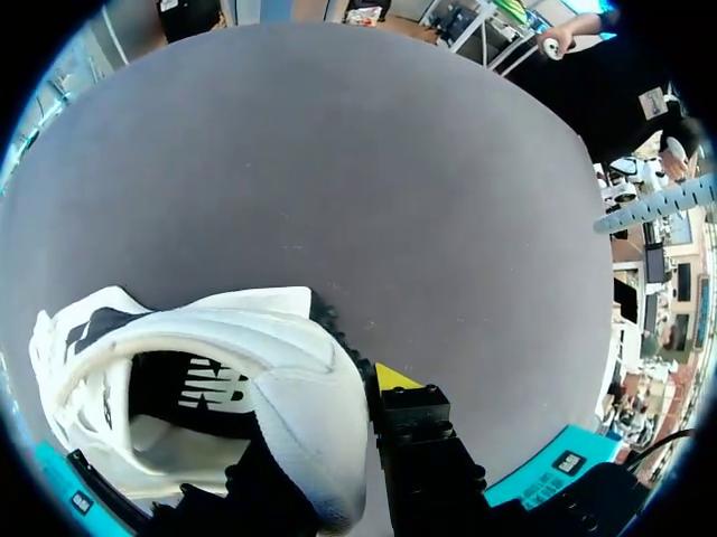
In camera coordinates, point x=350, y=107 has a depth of 16.7 centimetres.
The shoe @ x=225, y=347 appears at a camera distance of 6.3 centimetres.
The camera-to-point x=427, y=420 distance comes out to 6.9 centimetres.
